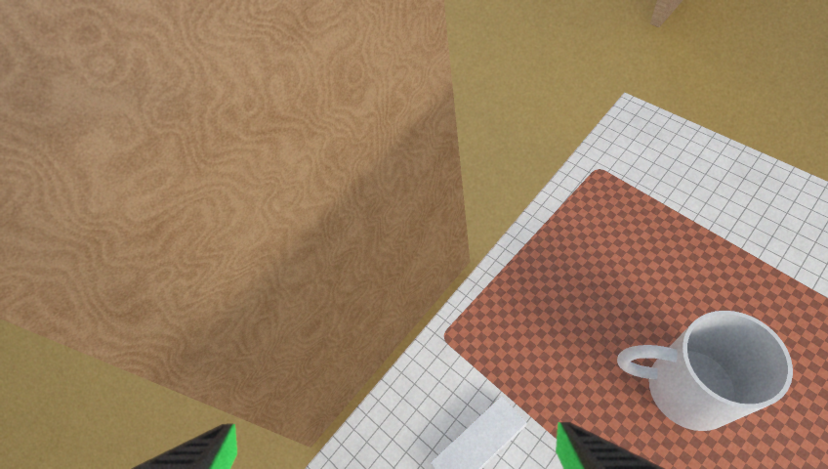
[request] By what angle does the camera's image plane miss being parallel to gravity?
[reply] 60 deg
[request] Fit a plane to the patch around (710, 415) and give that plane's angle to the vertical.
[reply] 0 deg
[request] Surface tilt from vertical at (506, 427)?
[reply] 90 deg
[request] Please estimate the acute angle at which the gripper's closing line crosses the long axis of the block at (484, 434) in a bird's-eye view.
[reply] 39 deg
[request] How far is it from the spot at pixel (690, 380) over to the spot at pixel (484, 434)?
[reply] 17.2 cm
